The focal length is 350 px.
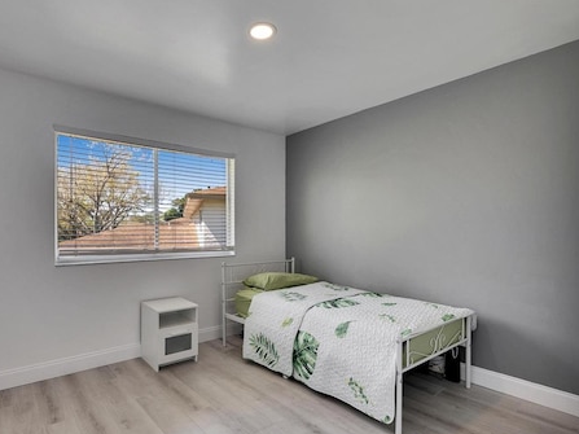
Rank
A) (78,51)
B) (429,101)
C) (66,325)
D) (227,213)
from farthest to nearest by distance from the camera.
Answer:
(227,213) > (429,101) > (66,325) > (78,51)

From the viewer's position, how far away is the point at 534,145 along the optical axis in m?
2.66

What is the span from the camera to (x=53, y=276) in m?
2.58

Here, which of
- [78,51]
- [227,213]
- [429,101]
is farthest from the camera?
[227,213]

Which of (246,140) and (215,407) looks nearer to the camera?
(215,407)

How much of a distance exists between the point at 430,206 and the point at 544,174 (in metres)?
0.79

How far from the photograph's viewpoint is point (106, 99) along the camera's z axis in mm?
2916

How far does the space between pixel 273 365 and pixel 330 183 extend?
2.03m

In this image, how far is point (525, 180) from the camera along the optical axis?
8.82 feet

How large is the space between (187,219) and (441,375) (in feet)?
8.79

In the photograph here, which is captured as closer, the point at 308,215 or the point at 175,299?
the point at 175,299

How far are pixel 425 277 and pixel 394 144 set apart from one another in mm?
1244

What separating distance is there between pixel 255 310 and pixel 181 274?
90cm

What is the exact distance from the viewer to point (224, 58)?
2.45 meters

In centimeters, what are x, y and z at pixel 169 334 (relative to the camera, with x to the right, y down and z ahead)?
(-103, 100, 283)

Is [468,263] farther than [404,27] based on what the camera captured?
Yes

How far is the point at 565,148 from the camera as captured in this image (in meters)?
2.53

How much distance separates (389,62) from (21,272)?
316 cm

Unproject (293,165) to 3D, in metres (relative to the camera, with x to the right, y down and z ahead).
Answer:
(0.02, -0.64, 4.39)

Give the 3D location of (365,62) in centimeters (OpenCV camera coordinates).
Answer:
(53, -111, 263)

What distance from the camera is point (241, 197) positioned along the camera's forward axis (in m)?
3.96

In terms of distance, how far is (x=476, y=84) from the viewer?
292cm

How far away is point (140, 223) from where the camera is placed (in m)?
3.16
